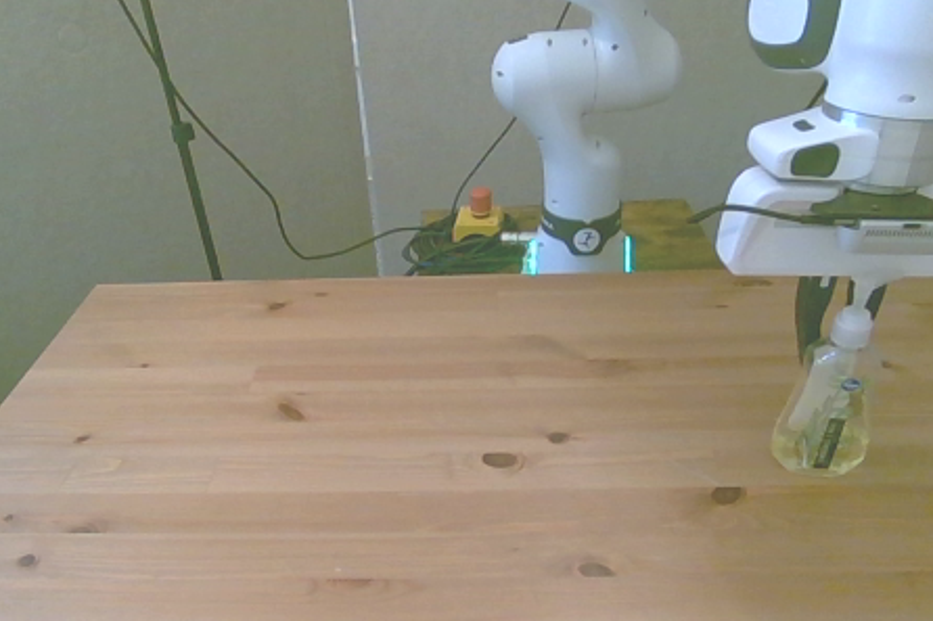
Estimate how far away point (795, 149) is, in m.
0.564
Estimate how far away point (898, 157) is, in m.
0.554
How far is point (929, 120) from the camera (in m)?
0.542
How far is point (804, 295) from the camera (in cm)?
64.3
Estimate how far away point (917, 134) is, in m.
0.546
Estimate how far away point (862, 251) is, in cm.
61.4
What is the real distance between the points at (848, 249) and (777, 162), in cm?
10.0
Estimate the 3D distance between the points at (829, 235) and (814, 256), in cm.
1.8
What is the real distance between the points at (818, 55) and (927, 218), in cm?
14.5
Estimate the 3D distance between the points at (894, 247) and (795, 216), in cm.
8.0
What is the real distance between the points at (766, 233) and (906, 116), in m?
0.115
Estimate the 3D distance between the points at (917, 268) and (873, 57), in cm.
17.0
